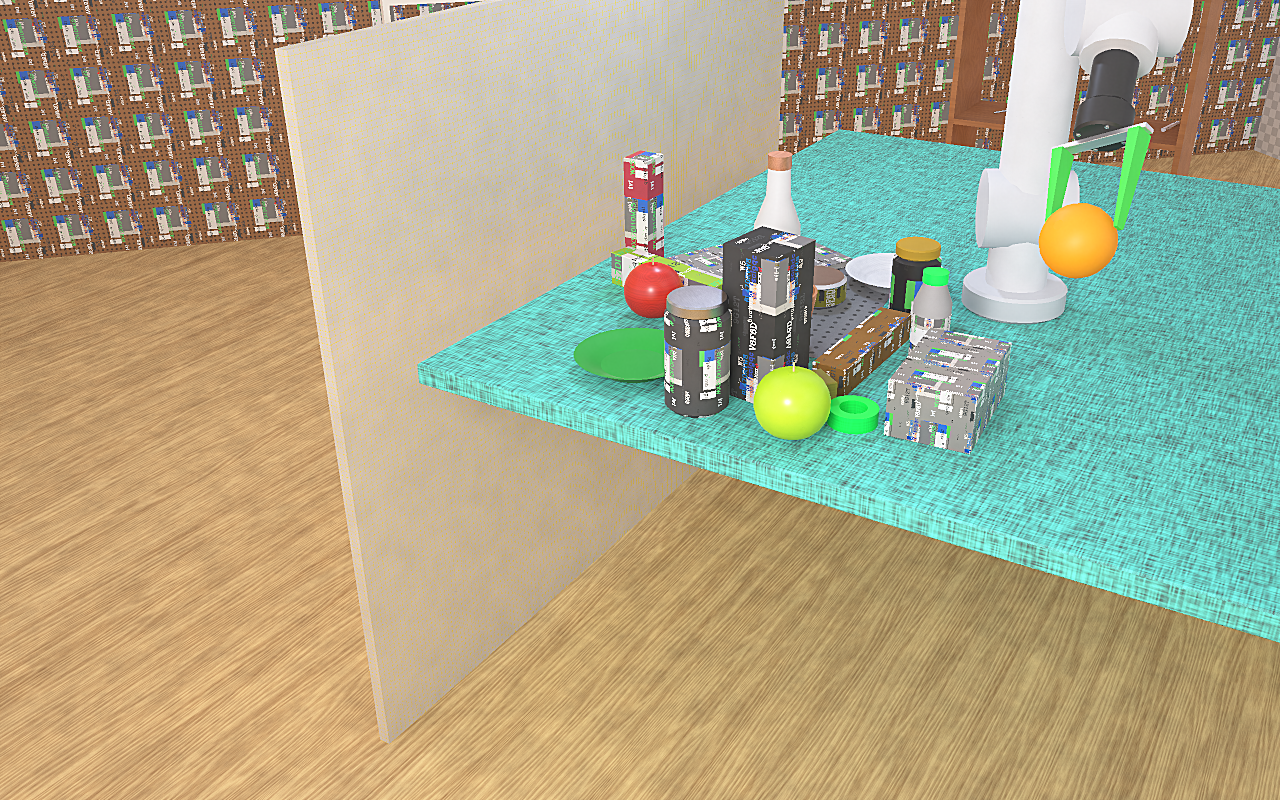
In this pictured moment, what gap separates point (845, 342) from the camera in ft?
4.716

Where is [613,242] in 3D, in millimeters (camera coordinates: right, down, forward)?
(-47, -279, 2087)

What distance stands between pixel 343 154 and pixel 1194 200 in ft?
4.672

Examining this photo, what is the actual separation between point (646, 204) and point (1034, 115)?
1.735 feet

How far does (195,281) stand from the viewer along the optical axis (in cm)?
365.7

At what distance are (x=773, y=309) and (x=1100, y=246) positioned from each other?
343 millimetres

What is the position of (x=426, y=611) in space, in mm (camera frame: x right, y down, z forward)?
(-339, 336, 1872)

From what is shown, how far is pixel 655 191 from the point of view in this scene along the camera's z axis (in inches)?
66.21

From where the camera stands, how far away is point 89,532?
2.421m

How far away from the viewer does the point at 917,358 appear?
132.1cm

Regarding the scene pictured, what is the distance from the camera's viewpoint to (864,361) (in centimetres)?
141.3

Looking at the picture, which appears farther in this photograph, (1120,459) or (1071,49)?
(1071,49)

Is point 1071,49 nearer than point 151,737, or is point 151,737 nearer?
point 1071,49

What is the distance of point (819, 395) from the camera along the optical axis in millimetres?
1263

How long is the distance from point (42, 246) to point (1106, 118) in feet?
11.674

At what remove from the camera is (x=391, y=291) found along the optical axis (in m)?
1.627

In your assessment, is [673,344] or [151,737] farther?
[151,737]
